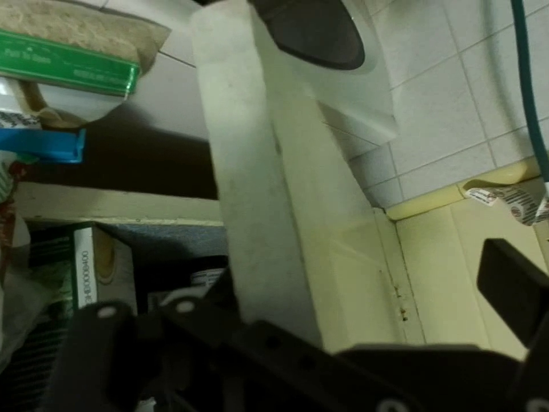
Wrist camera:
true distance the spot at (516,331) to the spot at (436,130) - 39.5 cm
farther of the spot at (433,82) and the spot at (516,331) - the spot at (433,82)
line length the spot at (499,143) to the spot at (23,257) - 43.8 cm
